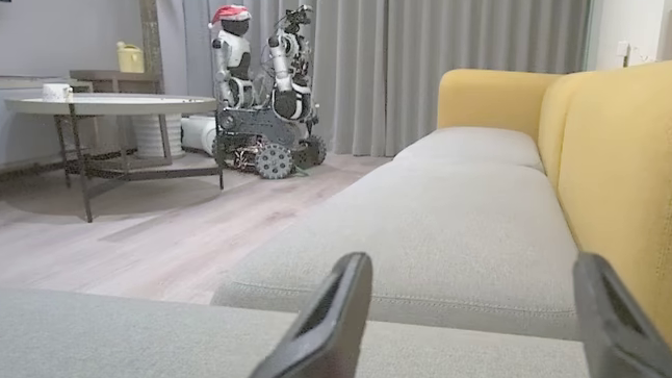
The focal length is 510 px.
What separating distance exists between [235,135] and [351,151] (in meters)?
0.95

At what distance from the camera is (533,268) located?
0.72m

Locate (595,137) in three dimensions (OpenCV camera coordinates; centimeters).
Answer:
(51.5, -10.7, 95.6)

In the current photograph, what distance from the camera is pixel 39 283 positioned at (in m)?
1.65

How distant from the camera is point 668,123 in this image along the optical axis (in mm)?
541

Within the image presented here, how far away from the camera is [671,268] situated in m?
0.52

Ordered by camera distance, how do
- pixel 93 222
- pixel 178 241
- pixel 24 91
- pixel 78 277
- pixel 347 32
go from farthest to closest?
1. pixel 347 32
2. pixel 24 91
3. pixel 93 222
4. pixel 178 241
5. pixel 78 277

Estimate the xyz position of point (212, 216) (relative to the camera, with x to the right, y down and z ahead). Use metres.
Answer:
(-0.490, 0.118, 2.308)

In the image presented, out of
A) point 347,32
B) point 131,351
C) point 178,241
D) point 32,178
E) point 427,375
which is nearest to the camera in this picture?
point 427,375

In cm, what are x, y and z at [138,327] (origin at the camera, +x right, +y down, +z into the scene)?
(-18.2, 13.3, 53.7)

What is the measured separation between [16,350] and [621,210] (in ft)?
2.28

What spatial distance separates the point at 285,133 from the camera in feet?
10.59

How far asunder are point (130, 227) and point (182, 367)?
1828 millimetres

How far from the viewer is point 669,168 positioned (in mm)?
521

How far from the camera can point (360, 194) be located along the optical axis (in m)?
1.16

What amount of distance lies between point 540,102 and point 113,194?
7.076 ft

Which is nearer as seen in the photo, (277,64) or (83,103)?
(83,103)

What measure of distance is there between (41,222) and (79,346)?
196.8 centimetres

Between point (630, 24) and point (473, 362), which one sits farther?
point (630, 24)

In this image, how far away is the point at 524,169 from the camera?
155.2 cm

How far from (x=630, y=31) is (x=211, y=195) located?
205.8 centimetres

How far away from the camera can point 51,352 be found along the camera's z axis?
49.4 cm
